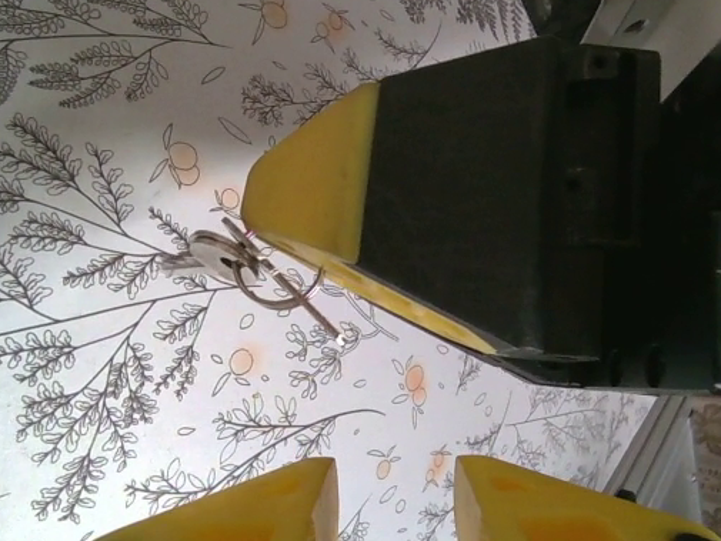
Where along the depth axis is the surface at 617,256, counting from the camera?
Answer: About 10 cm
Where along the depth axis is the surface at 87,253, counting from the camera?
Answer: About 16 cm
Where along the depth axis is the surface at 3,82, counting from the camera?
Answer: About 14 cm
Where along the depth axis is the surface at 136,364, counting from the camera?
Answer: About 16 cm
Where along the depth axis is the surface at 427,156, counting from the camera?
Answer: About 10 cm
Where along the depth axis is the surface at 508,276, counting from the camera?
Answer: About 9 cm
